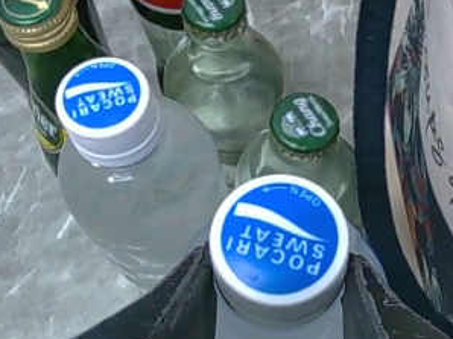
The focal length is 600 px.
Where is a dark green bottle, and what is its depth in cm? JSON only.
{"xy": [37, 15], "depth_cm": 22.3}
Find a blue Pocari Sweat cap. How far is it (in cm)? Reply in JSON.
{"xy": [278, 242], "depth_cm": 12.3}
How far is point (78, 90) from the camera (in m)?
0.187
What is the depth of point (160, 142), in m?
0.206
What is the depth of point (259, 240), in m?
0.123
